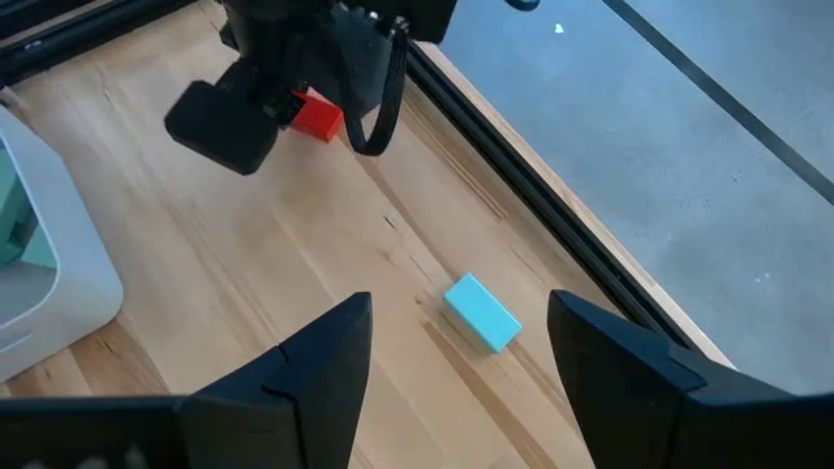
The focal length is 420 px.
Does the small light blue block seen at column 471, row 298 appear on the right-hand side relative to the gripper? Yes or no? Yes
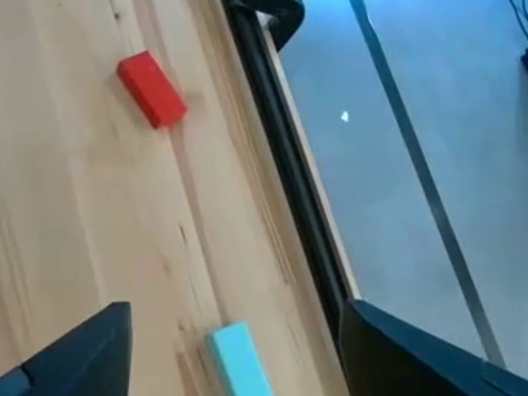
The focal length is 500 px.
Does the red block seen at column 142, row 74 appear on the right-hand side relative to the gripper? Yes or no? No
